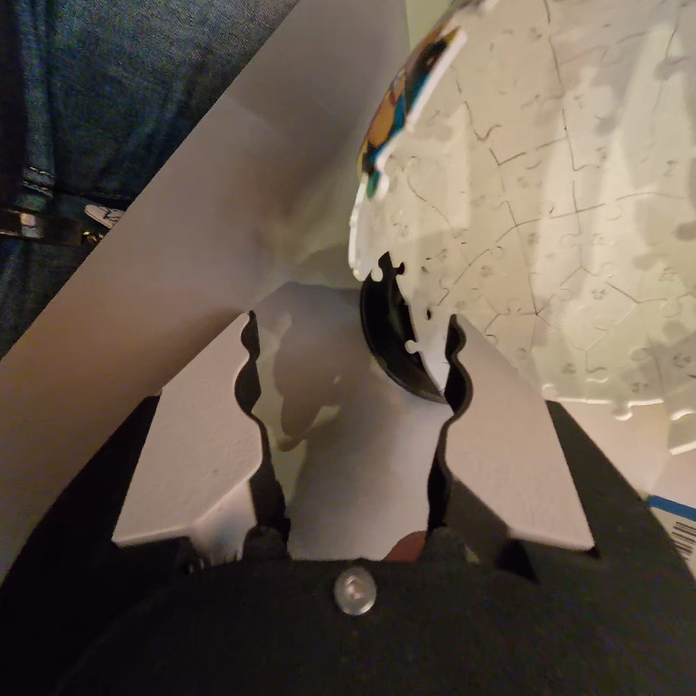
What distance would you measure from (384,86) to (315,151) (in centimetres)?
5.0

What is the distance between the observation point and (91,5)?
169 millimetres

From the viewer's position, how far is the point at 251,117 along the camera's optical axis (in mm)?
162

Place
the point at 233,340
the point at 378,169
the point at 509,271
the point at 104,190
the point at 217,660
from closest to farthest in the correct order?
1. the point at 217,660
2. the point at 378,169
3. the point at 233,340
4. the point at 509,271
5. the point at 104,190

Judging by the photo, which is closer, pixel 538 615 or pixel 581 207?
pixel 538 615

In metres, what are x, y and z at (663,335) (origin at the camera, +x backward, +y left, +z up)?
(-0.123, -0.112, 0.005)

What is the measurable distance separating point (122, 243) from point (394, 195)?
11.5cm

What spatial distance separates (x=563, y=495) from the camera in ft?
0.217

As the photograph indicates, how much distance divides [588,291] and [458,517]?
4.68 inches

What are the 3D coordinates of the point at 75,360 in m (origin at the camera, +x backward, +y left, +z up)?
(-0.144, 0.111, -0.005)

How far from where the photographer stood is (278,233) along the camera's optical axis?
16.1 centimetres

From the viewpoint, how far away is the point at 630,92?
0.103 meters

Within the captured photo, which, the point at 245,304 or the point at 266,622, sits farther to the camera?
the point at 245,304

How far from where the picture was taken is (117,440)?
77mm

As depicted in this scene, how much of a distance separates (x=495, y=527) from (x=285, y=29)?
0.219m

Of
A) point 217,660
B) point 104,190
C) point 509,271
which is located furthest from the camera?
point 104,190

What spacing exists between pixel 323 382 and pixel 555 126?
127 mm

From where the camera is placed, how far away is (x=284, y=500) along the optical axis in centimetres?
15.1

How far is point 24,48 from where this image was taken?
6.35 inches

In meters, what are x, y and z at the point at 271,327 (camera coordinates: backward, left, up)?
(-0.157, 0.034, 0.009)

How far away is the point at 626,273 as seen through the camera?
0.435 feet
